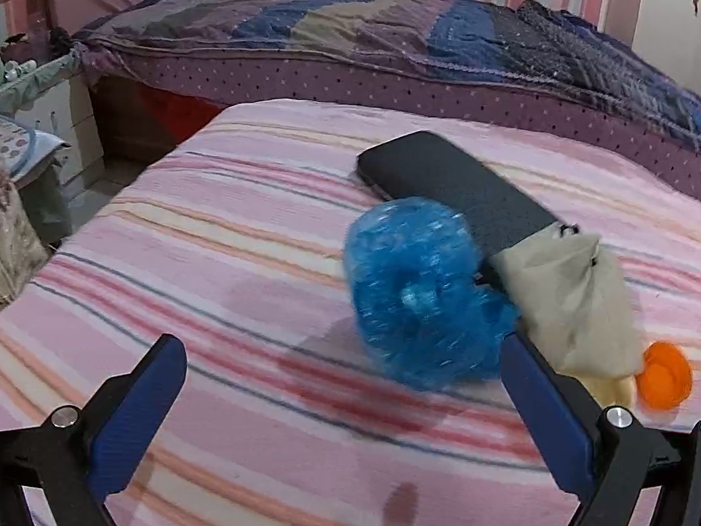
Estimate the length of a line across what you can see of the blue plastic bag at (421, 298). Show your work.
Real size ≈ 5.0 cm
Endpoints: (361, 334), (477, 267)
Size in the image = √((477 − 361)² + (334 − 267)²) = 134 px
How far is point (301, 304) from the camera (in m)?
0.185
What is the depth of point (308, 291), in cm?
19.2
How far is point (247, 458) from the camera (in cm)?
12.5
